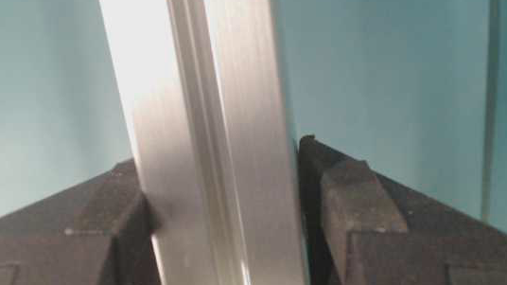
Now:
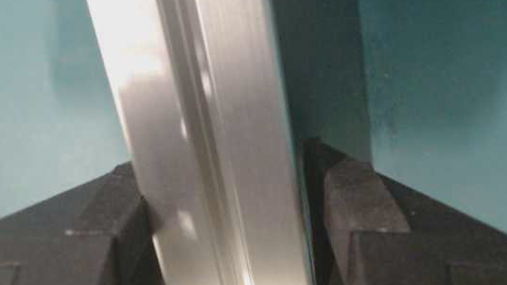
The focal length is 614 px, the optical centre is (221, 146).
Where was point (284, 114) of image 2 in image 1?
moved
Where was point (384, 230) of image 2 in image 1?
on the gripper
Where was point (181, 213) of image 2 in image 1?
moved
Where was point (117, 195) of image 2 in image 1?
on the gripper
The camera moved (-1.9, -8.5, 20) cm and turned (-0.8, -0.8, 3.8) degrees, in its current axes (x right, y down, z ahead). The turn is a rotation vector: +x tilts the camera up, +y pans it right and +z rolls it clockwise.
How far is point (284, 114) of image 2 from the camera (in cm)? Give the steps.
Match in image 1: it moved, so can't triangulate
Estimated depth ≈ 10.8 cm
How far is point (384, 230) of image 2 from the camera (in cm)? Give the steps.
Match in image 1: it moves with the camera, so can't triangulate
Estimated depth ≈ 9.3 cm
